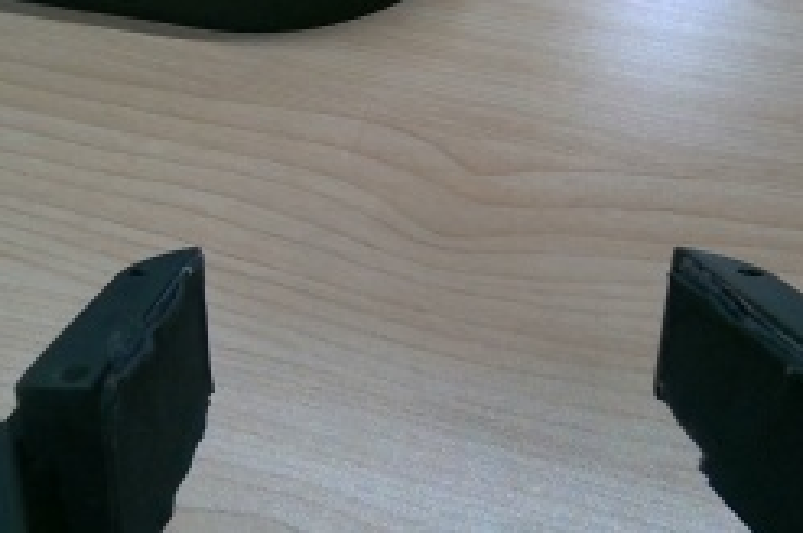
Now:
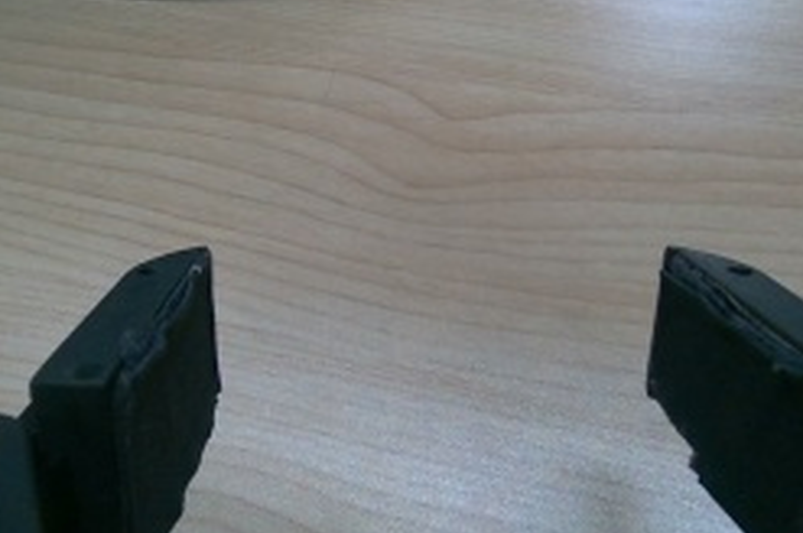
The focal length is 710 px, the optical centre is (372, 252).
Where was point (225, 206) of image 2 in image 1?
[263, 244]
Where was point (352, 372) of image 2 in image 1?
[386, 407]
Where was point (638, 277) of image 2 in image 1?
[648, 330]
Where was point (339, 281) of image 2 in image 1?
[373, 320]
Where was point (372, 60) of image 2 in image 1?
[400, 111]
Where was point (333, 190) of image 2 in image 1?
[365, 234]
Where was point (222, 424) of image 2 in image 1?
[264, 451]
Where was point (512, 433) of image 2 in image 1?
[534, 470]
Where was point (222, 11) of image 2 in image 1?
[256, 55]
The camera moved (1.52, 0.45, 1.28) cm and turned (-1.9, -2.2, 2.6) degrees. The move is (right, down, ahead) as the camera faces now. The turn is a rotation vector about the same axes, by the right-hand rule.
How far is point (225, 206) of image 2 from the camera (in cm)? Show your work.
Same point in image 1: (263, 244)
Lens distortion: small
With the camera's turn undone = (263, 244) rotated by (1.9, 2.2, -2.6) degrees = (290, 225)
Parallax in x = 290 - 225 = 65 px
Pixels from centre = 290 - 372 = -82 px
Depth = (focal length * move right - pixels from centre * move ahead) / parallax = (710 * 1.52 - (-82) * 1.28) / 65 = (1079.2 - (-104.96)) / 65 = 1184.16 / 65 = 18.2 cm
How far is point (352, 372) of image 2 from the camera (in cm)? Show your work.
Same point in image 1: (386, 407)
Lens distortion: small
With the camera's turn undone = (386, 407) rotated by (1.9, 2.2, -2.6) degrees = (420, 381)
Parallax in x = 420 - 352 = 68 px
Pixels from centre = 420 - 372 = 48 px
Depth = (focal length * move right - pixels from centre * move ahead) / parallax = (710 * 1.52 - 48 * 1.28) / 68 = (1079.2 - 61.44) / 68 = 1017.76 / 68 = 15.0 cm
